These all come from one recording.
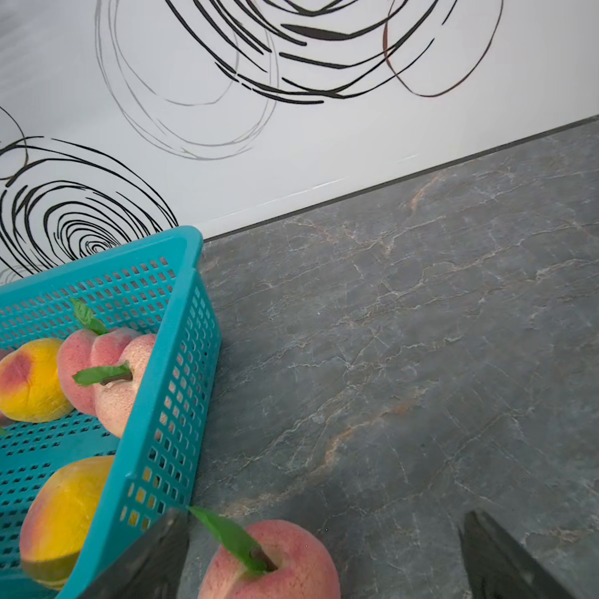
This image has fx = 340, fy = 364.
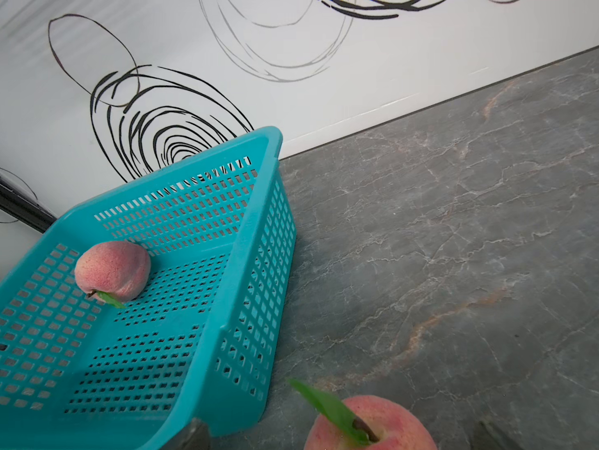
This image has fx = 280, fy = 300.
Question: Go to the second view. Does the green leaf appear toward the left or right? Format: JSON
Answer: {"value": "left"}

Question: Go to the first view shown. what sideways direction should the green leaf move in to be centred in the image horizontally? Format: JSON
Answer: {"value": "right"}

